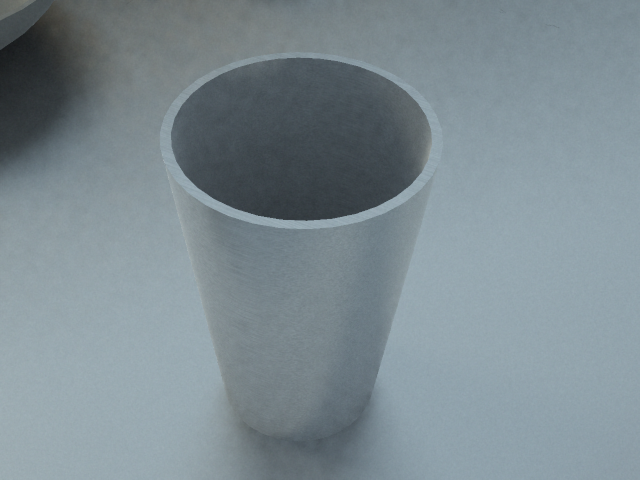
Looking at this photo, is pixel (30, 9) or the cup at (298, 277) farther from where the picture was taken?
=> Pixel (30, 9)
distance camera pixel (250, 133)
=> 28.6 centimetres
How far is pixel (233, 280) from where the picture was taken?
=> 24.6 centimetres
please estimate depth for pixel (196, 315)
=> 34.9 centimetres
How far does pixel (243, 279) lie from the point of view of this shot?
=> 24.3 centimetres
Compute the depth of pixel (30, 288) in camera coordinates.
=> 35.6 centimetres
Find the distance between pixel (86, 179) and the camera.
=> 40.3 centimetres
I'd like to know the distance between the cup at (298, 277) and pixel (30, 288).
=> 16.2 centimetres
